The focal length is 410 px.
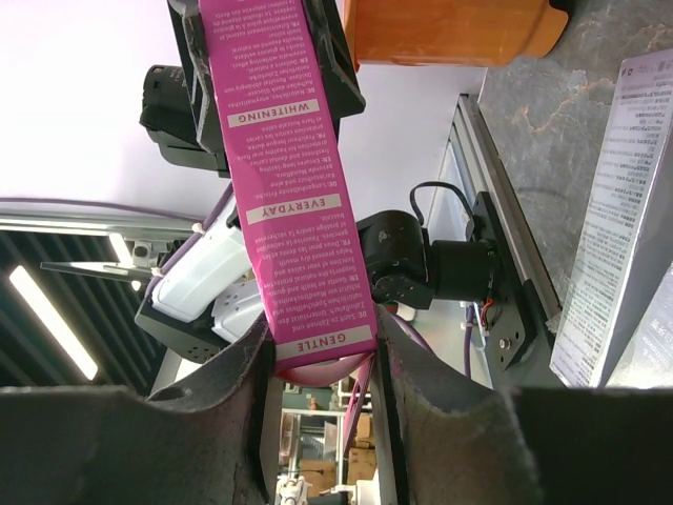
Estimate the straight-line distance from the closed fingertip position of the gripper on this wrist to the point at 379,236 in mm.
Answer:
259

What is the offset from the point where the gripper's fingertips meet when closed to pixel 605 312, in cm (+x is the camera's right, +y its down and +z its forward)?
(13.1, 0.8, 4.6)

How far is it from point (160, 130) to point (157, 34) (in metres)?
0.39

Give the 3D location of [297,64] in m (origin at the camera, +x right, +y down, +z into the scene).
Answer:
(-0.011, -0.056, 0.122)

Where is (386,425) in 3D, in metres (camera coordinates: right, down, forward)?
(0.011, 0.035, 0.084)

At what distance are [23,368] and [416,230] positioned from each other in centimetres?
345.1

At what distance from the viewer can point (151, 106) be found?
0.28 meters

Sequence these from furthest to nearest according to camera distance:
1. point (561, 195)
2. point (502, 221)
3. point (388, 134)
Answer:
1. point (388, 134)
2. point (502, 221)
3. point (561, 195)

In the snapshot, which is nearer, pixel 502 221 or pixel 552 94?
pixel 552 94

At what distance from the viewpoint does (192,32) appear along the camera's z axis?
12.3 centimetres

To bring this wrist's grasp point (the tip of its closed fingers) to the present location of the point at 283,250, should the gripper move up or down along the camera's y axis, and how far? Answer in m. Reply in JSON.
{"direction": "up", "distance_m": 0.021}

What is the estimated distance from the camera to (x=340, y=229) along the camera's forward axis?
11.6 centimetres

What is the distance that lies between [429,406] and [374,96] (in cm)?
62.5

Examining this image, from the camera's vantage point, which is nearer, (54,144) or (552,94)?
(552,94)

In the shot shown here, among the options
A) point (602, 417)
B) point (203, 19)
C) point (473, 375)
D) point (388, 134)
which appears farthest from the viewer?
point (388, 134)

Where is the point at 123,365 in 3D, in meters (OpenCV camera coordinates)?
(-1.899, 1.009, 3.672)

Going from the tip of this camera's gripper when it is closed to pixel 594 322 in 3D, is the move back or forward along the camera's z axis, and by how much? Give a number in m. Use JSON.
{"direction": "forward", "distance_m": 0.053}

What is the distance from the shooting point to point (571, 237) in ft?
0.97

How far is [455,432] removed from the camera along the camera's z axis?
46 mm

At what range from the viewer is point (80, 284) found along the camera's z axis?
3.22 m

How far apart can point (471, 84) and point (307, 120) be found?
56.8 centimetres

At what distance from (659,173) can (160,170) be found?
0.74 m

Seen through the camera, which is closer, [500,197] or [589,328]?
[589,328]

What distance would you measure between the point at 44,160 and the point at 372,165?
58.9cm

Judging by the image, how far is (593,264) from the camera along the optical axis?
8.08 inches

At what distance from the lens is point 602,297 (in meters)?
0.20

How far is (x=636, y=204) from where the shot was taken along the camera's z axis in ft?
0.58
